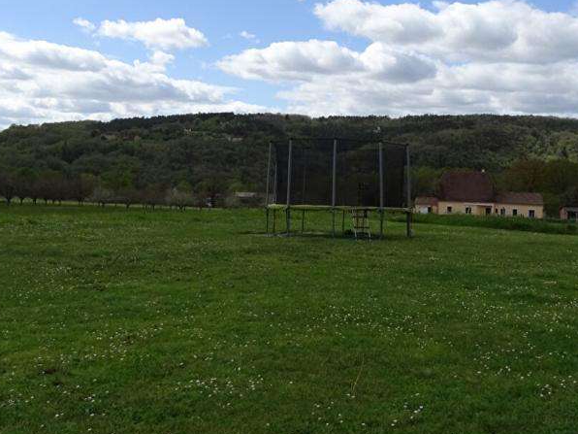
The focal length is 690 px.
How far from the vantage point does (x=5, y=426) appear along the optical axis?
6877 mm

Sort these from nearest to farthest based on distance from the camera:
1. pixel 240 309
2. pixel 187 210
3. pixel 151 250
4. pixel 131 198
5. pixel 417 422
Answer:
pixel 417 422
pixel 240 309
pixel 151 250
pixel 187 210
pixel 131 198

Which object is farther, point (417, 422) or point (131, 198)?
point (131, 198)

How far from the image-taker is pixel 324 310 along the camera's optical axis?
11.6 metres

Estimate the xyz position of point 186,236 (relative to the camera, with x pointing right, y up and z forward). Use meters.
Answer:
(-3.76, -0.69, 25.68)

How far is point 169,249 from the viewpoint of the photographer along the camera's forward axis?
67.0 feet

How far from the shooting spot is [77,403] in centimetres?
743

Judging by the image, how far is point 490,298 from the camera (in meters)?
13.0

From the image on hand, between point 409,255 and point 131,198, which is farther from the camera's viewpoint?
point 131,198

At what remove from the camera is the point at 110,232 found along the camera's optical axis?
26962 mm

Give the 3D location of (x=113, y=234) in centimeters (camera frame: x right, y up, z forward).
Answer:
(-648, -61, 2590)

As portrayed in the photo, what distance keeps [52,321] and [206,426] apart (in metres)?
5.18

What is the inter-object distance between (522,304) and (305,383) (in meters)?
6.08

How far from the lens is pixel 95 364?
8633 mm

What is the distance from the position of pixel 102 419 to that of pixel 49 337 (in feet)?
11.3

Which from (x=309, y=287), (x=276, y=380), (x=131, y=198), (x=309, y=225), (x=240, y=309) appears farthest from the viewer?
(x=131, y=198)

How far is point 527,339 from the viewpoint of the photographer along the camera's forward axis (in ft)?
31.9

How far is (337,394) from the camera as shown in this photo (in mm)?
7540

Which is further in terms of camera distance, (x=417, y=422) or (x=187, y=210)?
(x=187, y=210)

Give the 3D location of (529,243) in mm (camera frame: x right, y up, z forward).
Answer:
(9810, -1059, 27778)

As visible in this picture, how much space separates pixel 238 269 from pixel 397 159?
12.2 meters

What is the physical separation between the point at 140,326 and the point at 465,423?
5.53m

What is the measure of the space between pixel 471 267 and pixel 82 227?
1826 centimetres
